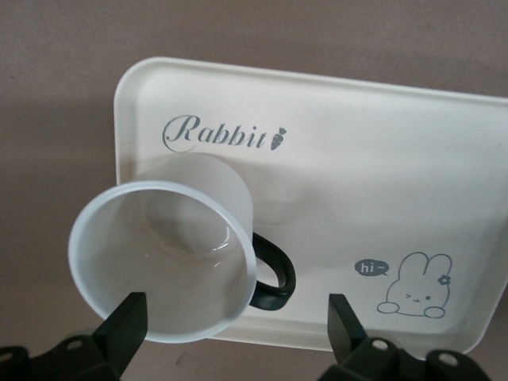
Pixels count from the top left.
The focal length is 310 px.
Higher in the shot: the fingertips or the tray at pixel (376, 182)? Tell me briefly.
In the shot, the tray at pixel (376, 182) appears higher than the fingertips.

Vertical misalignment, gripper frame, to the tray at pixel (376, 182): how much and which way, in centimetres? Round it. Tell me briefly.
Shift 7 cm up to line up.

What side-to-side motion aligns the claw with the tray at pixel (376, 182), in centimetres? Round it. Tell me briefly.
10 cm right to line up with the tray at pixel (376, 182).

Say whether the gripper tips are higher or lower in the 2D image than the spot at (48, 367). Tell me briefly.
The gripper tips are higher in the 2D image.

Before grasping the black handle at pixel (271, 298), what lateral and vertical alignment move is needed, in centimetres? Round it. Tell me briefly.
I'd say 2 cm right and 0 cm up.

